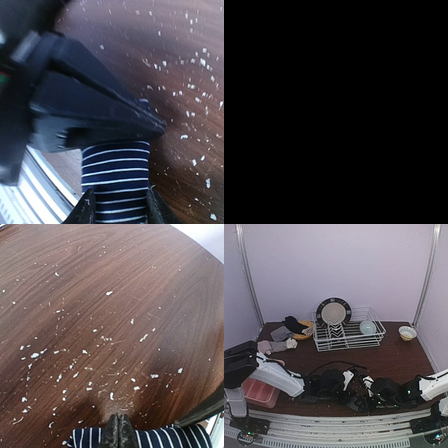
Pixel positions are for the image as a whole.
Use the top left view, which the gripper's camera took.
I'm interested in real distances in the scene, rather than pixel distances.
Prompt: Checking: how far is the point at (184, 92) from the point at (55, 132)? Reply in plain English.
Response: The Euclidean distance from the point at (184, 92) to the point at (55, 132) measures 4.6 inches.

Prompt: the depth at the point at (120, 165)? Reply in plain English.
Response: As far as I can tell, the point at (120, 165) is 3.8 inches from the camera.

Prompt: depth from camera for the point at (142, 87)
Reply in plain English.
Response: The distance from the camera to the point at (142, 87) comes out to 6.0 inches.

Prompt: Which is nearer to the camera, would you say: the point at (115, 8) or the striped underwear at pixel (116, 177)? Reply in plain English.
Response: From the camera's viewpoint, the closer of the point at (115, 8) and the striped underwear at pixel (116, 177) is the striped underwear at pixel (116, 177).

